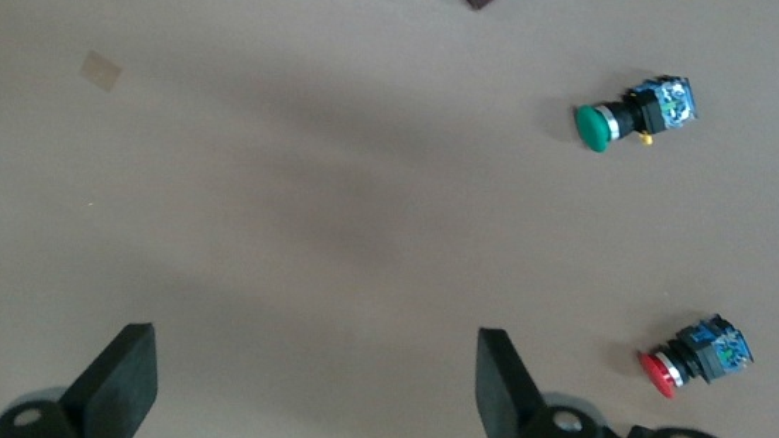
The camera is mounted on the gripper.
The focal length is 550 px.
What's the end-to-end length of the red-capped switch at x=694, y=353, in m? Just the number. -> 0.080
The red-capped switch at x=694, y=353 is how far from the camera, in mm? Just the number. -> 453
